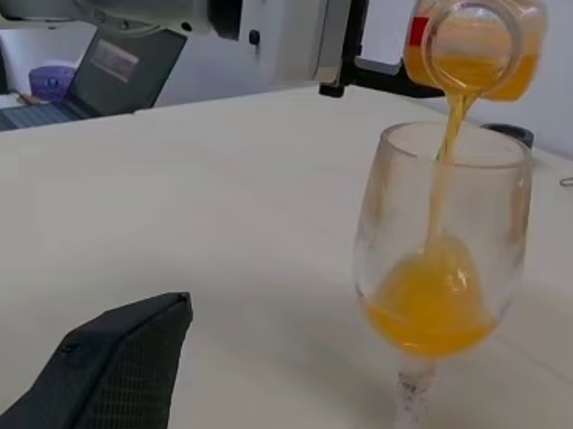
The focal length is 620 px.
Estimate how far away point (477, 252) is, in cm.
23.2
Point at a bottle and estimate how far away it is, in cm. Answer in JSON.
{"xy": [475, 36], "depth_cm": 22.6}
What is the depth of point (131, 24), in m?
0.284
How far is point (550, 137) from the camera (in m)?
0.753
